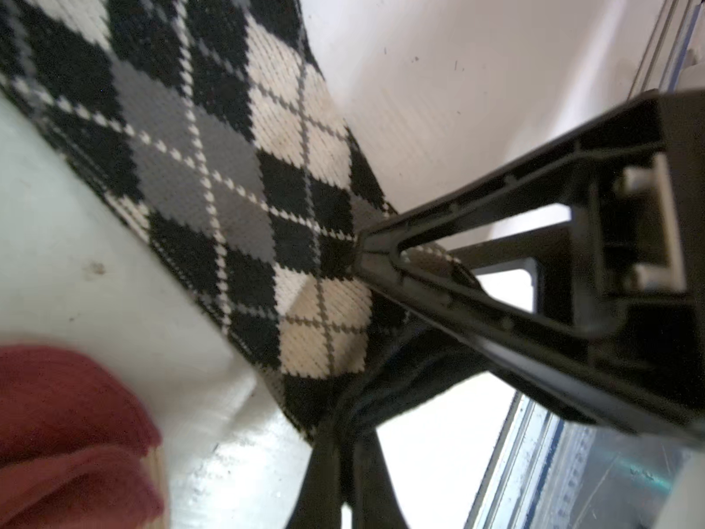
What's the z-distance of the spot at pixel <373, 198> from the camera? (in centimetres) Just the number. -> 12.4
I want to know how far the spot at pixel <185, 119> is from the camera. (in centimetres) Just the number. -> 8.7
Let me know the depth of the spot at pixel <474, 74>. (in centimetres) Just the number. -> 15.3
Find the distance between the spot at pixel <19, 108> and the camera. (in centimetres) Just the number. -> 6.9
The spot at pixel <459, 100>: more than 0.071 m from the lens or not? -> yes
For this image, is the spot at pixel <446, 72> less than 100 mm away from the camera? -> no
